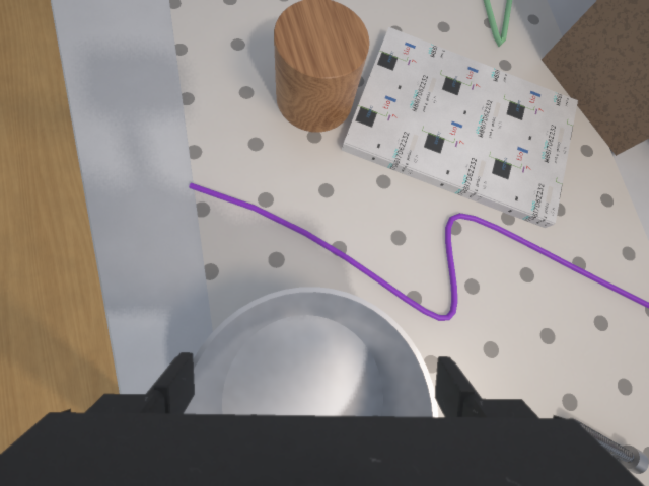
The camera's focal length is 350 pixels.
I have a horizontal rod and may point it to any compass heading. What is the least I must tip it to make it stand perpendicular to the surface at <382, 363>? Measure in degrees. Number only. 16
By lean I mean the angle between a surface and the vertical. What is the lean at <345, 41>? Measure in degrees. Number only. 90
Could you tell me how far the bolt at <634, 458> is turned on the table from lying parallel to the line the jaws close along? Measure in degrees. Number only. 29
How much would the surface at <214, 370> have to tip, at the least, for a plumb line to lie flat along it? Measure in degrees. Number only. 12
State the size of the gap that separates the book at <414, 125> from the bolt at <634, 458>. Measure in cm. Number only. 13.6
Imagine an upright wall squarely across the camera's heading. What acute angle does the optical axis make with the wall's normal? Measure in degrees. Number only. 75
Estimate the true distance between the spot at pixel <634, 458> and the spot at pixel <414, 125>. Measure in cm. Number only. 27.4
